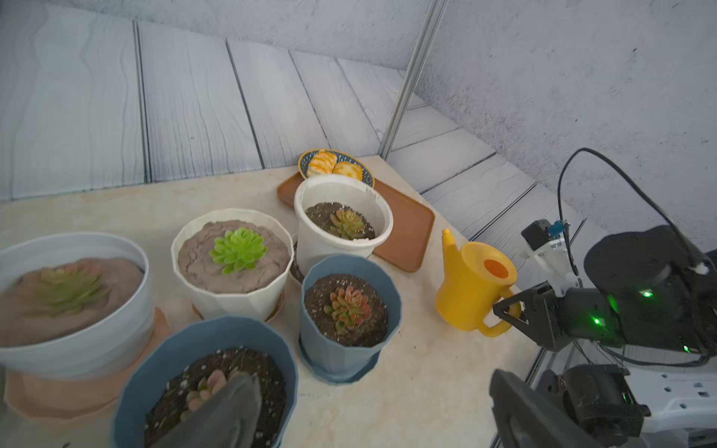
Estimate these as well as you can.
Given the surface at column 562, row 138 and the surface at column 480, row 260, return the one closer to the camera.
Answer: The surface at column 480, row 260
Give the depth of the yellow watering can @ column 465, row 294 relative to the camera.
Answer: 400 mm
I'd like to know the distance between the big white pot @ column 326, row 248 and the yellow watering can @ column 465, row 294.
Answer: 230 mm
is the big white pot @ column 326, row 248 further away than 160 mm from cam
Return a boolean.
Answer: True
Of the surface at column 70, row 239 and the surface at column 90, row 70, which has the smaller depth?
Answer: The surface at column 70, row 239
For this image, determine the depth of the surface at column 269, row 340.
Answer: 274 mm
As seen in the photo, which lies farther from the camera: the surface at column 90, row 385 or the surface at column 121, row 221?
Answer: The surface at column 121, row 221
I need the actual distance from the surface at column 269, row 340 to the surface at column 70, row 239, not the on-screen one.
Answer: 240 mm
